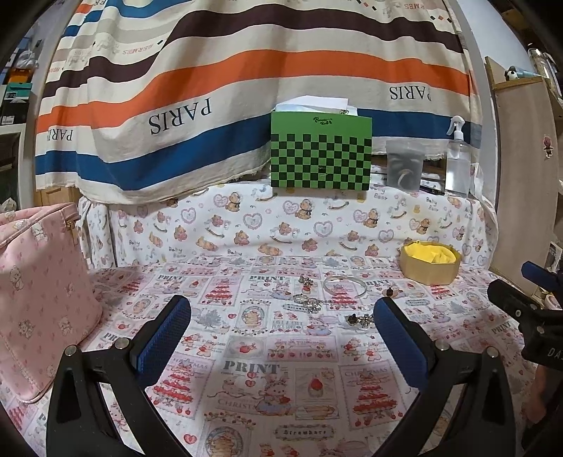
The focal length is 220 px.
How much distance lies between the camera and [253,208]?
0.399 m

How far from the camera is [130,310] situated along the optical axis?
24.7cm

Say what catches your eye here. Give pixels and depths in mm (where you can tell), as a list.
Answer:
- small charm (306, 281): 329 mm
- counter (246, 369): 176 mm
- pink quilted bag (38, 298)
- small dark stud (390, 292)
- silver bangle (344, 285)

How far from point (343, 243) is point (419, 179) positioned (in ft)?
0.738

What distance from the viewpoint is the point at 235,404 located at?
0.447 feet

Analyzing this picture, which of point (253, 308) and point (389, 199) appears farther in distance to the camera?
point (389, 199)

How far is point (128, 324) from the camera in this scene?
21.8 centimetres

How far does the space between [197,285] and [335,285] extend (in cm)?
21.7

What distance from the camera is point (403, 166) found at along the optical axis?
1.248 feet

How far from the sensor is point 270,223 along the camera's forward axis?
0.405 metres

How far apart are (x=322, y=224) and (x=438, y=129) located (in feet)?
1.316

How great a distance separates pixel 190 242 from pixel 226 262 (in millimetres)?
100

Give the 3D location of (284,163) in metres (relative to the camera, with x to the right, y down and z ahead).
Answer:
(0.007, -0.119, 0.350)

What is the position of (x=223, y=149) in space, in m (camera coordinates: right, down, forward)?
(-0.104, -0.157, 0.367)

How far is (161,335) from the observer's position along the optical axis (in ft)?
0.234

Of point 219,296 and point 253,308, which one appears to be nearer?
point 253,308

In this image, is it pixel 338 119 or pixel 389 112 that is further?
pixel 389 112

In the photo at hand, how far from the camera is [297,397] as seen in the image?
146mm
